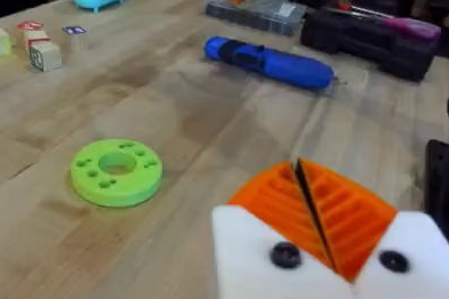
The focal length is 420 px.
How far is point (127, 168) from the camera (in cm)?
42.7
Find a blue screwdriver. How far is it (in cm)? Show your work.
Position in the image: (302, 71)
Edges: (206, 44), (331, 80)
Size in the image = sqrt((331 - 206)**2 + (80 - 44)**2) = 130 px
True size ~ 20.3 cm
Depth = focal length * true size / size in the image = 420 * 20.3 / 130 = 65.6 cm
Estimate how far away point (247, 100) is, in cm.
59.3
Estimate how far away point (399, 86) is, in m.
0.705
